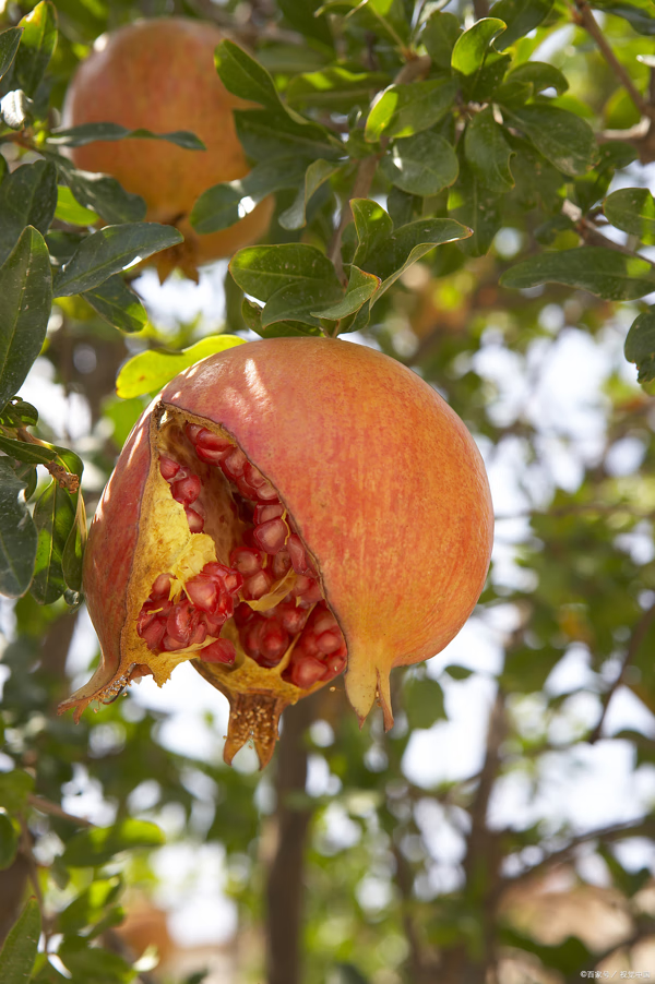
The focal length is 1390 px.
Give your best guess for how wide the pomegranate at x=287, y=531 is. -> 91mm
